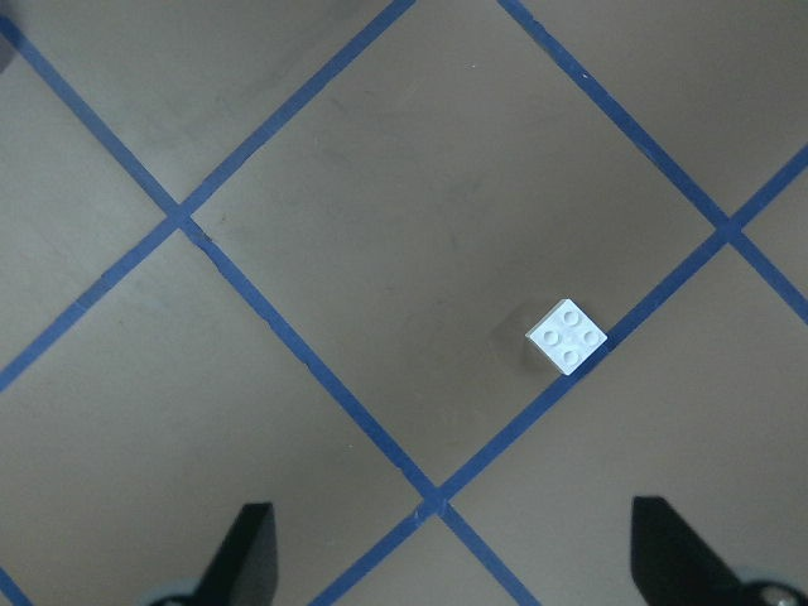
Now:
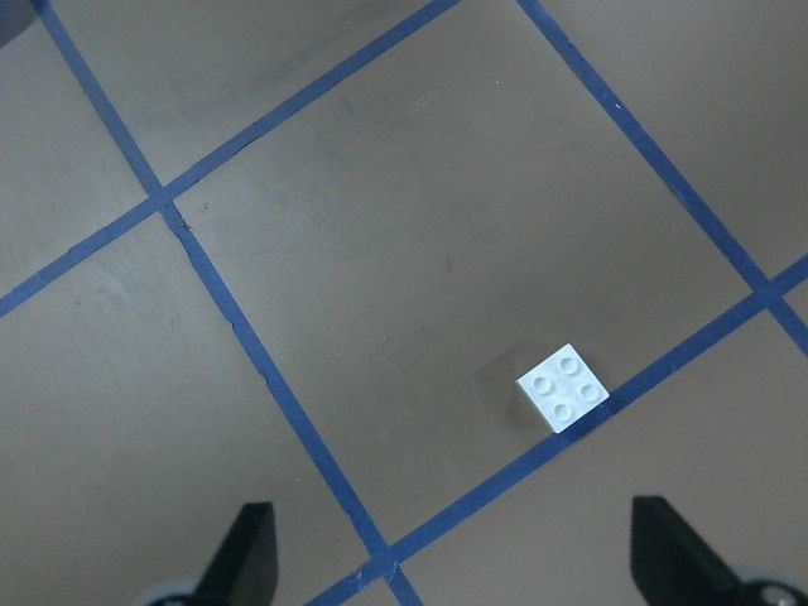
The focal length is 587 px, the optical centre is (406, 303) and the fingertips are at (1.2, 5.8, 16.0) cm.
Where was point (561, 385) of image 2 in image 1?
[566, 335]
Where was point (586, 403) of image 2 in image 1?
[589, 347]
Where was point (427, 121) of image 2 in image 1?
[415, 111]
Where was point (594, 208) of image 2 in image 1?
[574, 174]
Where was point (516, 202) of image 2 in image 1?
[506, 177]
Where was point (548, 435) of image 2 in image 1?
[558, 376]
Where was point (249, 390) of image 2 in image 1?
[294, 377]
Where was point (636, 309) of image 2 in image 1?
[621, 259]
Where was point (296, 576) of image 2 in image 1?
[361, 525]
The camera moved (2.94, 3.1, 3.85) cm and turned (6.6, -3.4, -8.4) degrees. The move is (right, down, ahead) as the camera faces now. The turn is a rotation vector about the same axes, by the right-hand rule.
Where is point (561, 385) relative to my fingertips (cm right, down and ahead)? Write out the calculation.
Same point in image 1: (566, 335)
Lens distortion: small
With the camera's turn undone = (566, 335) rotated by (-6.6, 3.4, 8.4) degrees = (595, 431)
Disparity in y = 431 - 385 = 46 px
Pixels from centre = 431 - 303 = 128 px
Depth = (focal length * move down - pixels from centre * move ahead) / disparity = (587 * 3.1 - 128 * 3.85) / 46 = (1819.7 - 492.8) / 46 = 1326.9 / 46 = 28.8 cm
Right of the camera = (x - centre x) * depth / focal length = (561 - 406) * 28.8 / 587 = 7.6 cm
Down from the camera = (y - centre y) * depth / focal length = (385 - 303) * 28.8 / 587 = 4.0 cm
From the fingertips = (right, down, depth) - fingertips = (7.6, 4.0, 28.8) - (1.2, 5.8, 16.0) = (6.4, -1.8, 12.8) cm
Between the fingers? no
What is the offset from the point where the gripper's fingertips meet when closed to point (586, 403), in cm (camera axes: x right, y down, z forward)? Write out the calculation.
Same point in image 1: (589, 347)
Lens distortion: small
With the camera's turn undone = (589, 347) rotated by (-6.6, 3.4, 8.4) degrees = (618, 447)
Disparity in y = 447 - 403 = 44 px
Pixels from centre = 447 - 303 = 144 px
Depth = (focal length * move down - pixels from centre * move ahead) / disparity = (587 * 3.1 - 144 * 3.85) / 44 = (1819.7 - 554.4) / 44 = 1265.3 / 44 = 28.8 cm
Right of the camera = (x - centre x) * depth / focal length = (586 - 406) * 28.8 / 587 = 8.8 cm
Down from the camera = (y - centre y) * depth / focal length = (403 - 303) * 28.8 / 587 = 4.9 cm
From the fingertips = (right, down, depth) - fingertips = (8.8, 4.9, 28.8) - (1.2, 5.8, 16.0) = (7.6, -0.9, 12.8) cm
Between the fingers? no
